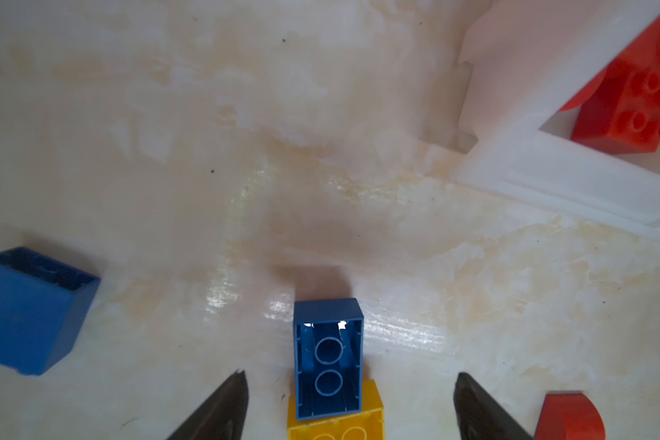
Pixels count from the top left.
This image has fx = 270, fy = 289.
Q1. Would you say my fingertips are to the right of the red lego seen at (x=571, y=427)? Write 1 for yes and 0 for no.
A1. 0

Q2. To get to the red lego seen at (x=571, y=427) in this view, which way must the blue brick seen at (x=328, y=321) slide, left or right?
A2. right

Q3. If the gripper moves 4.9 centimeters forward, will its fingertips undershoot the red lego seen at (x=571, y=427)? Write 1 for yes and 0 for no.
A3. 0

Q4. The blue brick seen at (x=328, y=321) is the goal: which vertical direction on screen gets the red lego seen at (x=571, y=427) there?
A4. up

